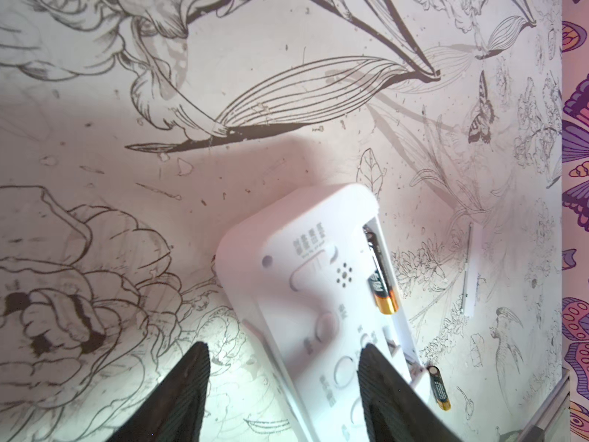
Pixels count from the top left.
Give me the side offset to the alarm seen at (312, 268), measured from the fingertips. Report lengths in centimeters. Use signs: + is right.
1.0
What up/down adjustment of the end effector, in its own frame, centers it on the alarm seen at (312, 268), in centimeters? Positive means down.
-2.6
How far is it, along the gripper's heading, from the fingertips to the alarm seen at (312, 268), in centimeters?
1.8
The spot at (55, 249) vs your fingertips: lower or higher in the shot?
higher
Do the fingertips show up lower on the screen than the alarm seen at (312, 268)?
yes
